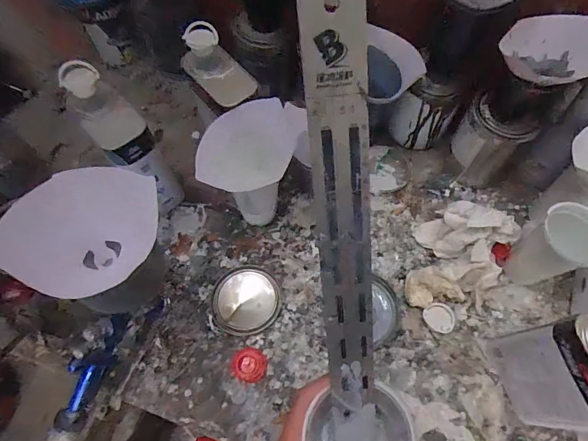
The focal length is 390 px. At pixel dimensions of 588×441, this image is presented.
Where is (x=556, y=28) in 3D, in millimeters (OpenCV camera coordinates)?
(340, -250, 484)

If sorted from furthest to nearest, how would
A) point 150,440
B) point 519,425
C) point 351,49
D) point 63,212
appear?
1. point 150,440
2. point 519,425
3. point 63,212
4. point 351,49

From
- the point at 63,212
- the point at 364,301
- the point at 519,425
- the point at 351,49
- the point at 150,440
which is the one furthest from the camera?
the point at 150,440

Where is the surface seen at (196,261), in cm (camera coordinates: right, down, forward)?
(-14.6, 6.2, 60.0)

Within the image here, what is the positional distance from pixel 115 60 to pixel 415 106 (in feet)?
1.805

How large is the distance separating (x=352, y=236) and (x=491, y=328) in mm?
438

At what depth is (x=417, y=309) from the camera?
552mm

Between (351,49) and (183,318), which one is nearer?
(351,49)

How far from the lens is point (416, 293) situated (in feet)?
1.754

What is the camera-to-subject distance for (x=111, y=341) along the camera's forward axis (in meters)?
0.474

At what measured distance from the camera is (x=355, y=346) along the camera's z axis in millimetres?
264

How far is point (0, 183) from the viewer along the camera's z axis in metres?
0.591

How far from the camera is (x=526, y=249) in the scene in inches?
22.01

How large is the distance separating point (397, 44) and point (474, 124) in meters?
0.166

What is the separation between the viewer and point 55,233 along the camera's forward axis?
0.345 meters

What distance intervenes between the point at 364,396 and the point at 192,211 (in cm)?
43.9

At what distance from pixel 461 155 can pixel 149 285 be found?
1.656 ft

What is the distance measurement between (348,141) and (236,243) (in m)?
0.437

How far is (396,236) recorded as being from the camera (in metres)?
0.612

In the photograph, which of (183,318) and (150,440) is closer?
(183,318)

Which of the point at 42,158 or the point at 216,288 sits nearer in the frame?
the point at 216,288

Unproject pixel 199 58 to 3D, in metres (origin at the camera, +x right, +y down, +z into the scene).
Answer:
(-0.120, -0.207, 0.505)

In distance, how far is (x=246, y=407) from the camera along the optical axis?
0.518 metres
